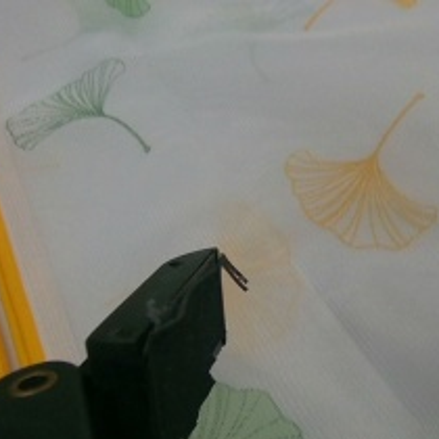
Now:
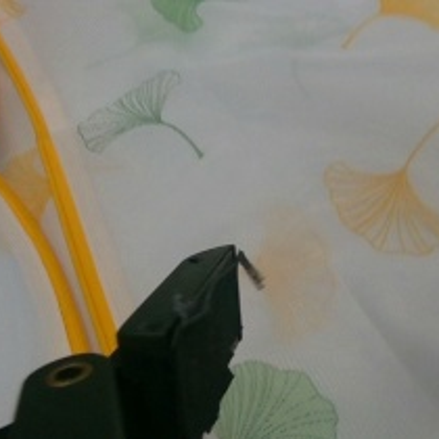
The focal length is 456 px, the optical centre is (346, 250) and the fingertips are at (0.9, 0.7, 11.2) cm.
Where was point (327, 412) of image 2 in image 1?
[292, 438]
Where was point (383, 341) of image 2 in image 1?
[357, 349]
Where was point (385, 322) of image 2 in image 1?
[359, 326]
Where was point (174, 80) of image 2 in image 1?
[118, 69]
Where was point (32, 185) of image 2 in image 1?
out of view
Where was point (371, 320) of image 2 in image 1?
[342, 325]
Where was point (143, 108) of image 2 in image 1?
[84, 100]
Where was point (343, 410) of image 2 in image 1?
[312, 434]
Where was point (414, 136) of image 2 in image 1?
[386, 119]
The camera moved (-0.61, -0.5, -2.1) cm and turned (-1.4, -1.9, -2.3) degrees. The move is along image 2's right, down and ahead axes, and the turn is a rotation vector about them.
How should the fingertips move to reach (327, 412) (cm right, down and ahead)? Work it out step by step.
Match in image 1: (292, 438)
Lens distortion: small
Without the rotation = (292, 438) rotated by (1.4, 1.9, 2.3) degrees = (301, 422)
Shift in x = 301 - 327 = -26 px
Pixels from centre = 301 - 346 = -45 px
Depth = (focal length * move right - pixels from centre * move ahead) / shift = (456 * (-0.61) - (-45) * (-2.1)) / (-26) = (-278.16 - 94.5) / (-26) = -372.66 / (-26) = 14.3 cm
Right of the camera = (x - centre x) * depth / focal length = (327 - 346) * 14.3 / 456 = -0.6 cm
Down from the camera = (y - centre y) * depth / focal length = (412 - 250) * 14.3 / 456 = 5.1 cm
Offset = (right, down, depth) - fingertips = (-0.6, 5.1, 14.3) - (0.9, 0.7, 11.2) = (-1.5, 4.4, 3.1) cm
Between the fingers? no
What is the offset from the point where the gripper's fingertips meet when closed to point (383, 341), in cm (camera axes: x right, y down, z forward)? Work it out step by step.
Match in image 1: (357, 349)
Lens distortion: small
Without the rotation = (357, 349) rotated by (1.4, 1.9, 2.3) degrees = (368, 338)
Shift in x = 368 - 383 = -15 px
Pixels from centre = 368 - 346 = 22 px
Depth = (focal length * move right - pixels from centre * move ahead) / shift = (456 * (-0.61) - 22 * (-2.1)) / (-15) = (-278.16 - (-46.2)) / (-15) = -231.96 / (-15) = 15.5 cm
Right of the camera = (x - centre x) * depth / focal length = (383 - 346) * 15.5 / 456 = 1.3 cm
Down from the camera = (y - centre y) * depth / focal length = (341 - 250) * 15.5 / 456 = 3.1 cm
Offset = (right, down, depth) - fingertips = (1.3, 3.1, 15.5) - (0.9, 0.7, 11.2) = (0.4, 2.4, 4.3) cm
Between the fingers? no
